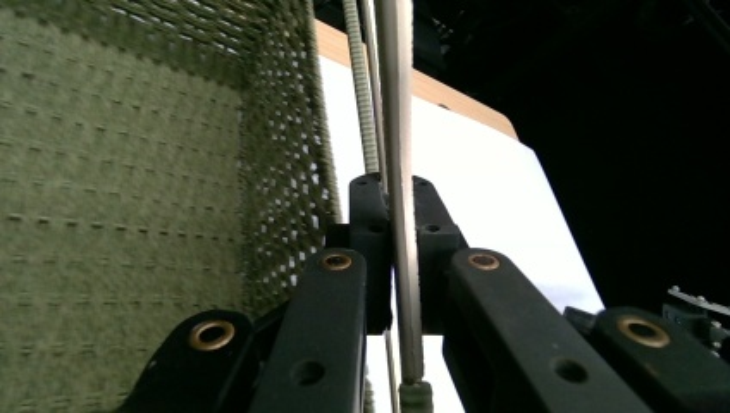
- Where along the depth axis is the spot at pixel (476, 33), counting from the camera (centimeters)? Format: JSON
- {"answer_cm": 129.9}
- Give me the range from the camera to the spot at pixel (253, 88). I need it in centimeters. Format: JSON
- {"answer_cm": 32.7}
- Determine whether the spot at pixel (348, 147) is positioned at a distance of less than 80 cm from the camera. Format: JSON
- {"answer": true}
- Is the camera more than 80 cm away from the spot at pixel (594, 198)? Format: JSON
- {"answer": true}
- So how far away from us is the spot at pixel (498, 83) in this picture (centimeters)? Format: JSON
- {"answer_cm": 138.9}
